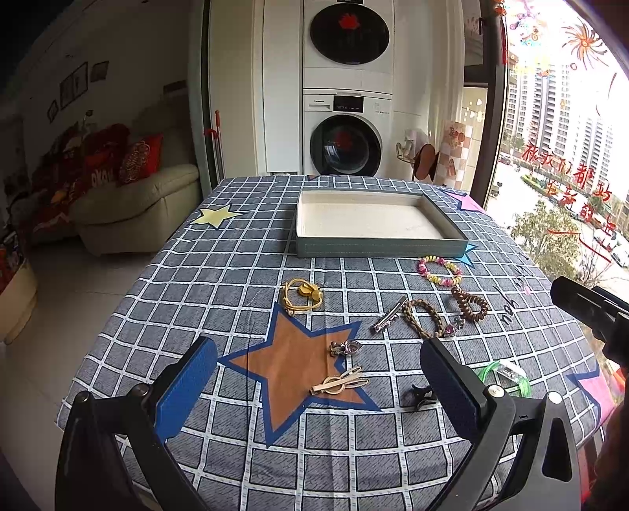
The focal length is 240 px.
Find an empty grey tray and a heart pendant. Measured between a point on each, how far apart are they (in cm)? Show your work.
Empty grey tray: at (377, 248), depth ≈ 35.9 cm
Heart pendant: at (345, 348), depth ≈ 23.6 cm
Difference in the image plane ≈ 12.7 cm
Depth difference = 35.9 - 23.6 = 12.3 cm
Distance = √(difference in the image plane² + depth difference²) = √(12.7² + 12.3²) = 17.7 cm
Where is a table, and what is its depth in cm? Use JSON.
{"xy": [220, 283], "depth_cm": 31.7}
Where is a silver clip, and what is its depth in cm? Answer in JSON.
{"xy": [388, 319], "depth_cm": 26.7}
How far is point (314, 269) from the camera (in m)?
0.34
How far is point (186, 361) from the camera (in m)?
0.08
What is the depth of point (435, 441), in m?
0.16
